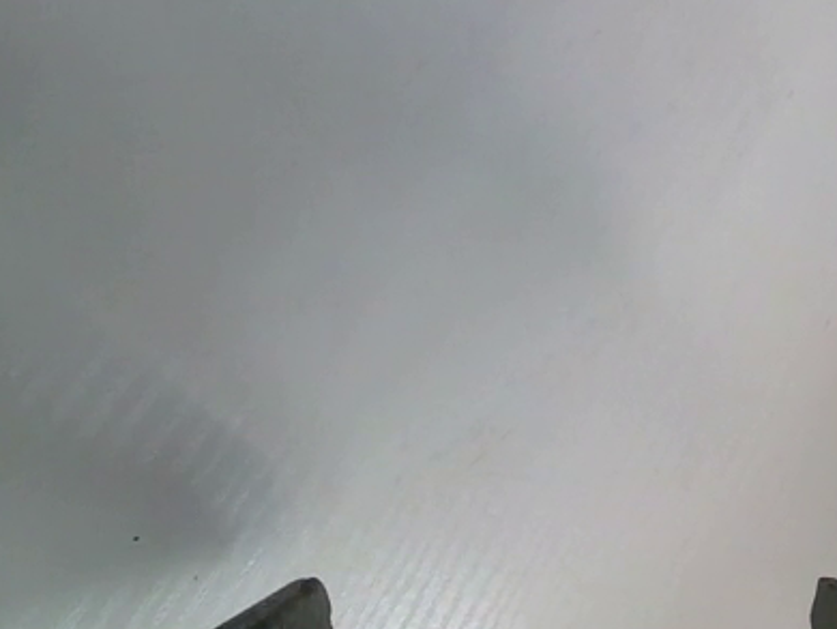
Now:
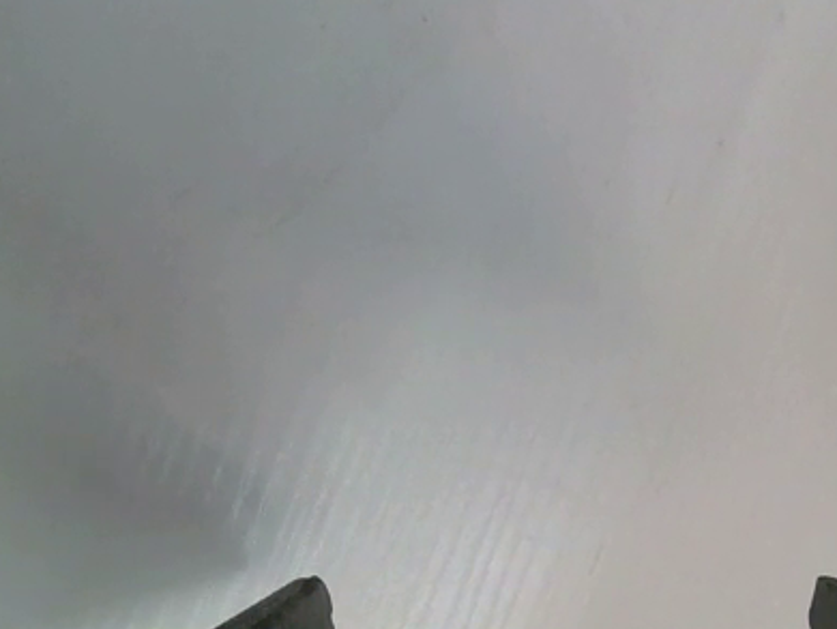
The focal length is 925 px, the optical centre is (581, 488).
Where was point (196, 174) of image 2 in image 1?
[421, 429]
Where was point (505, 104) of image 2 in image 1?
[634, 383]
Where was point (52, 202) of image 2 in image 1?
[324, 447]
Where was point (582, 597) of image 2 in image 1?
out of view
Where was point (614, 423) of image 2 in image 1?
[664, 628]
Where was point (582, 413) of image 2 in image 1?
[643, 619]
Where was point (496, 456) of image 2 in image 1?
out of view
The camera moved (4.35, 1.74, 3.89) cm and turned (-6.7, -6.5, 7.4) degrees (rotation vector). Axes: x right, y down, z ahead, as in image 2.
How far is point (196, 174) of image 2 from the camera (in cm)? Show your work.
Match in image 1: (421, 429)
Lens distortion: small
Corrected for the turn = (421, 429) rotated by (6.7, 6.5, -7.4) degrees = (513, 335)
Shift in x = 513 - 196 = 317 px
Pixels from centre = 513 - 581 = -68 px
Depth = (focal length · move right - pixels from centre · move ahead) / shift = (925 · 4.35 - (-68) · 3.89) / 317 = (4023.75 - (-264.52)) / 317 = 4288.27 / 317 = 13.5 cm
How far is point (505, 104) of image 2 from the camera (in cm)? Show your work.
Match in image 1: (634, 383)
Lens distortion: small
Corrected for the turn = (634, 383) rotated by (6.7, 6.5, -7.4) degrees = (721, 256)
Shift in x = 721 - 505 = 216 px
Pixels from centre = 721 - 581 = 140 px
Depth = (focal length · move right - pixels from centre · move ahead) / shift = (925 · 4.35 - 140 · 3.89) / 216 = (4023.75 - 544.6) / 216 = 3479.15 / 216 = 16.1 cm
